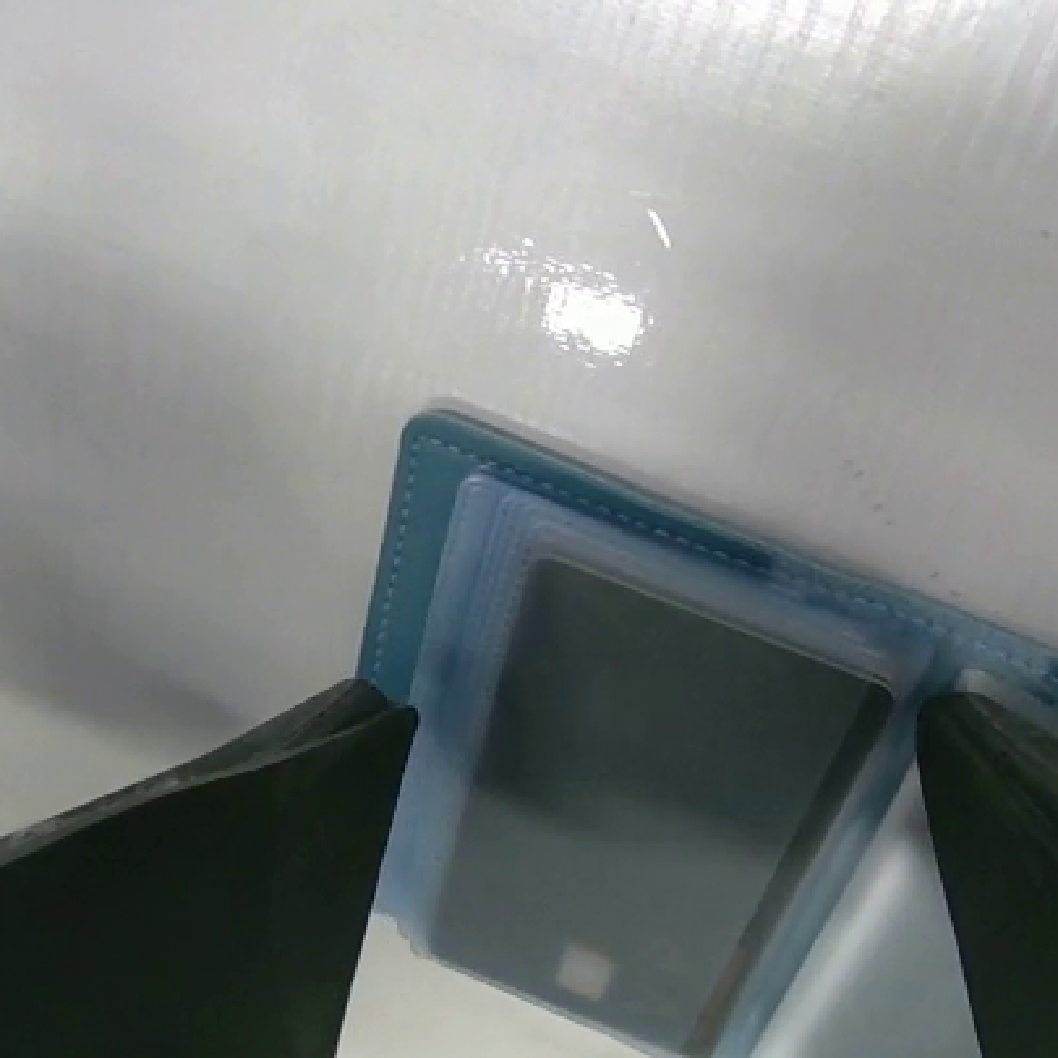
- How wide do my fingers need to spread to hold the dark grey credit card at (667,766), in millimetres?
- 56 mm
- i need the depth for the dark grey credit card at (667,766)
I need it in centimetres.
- 16.2 cm
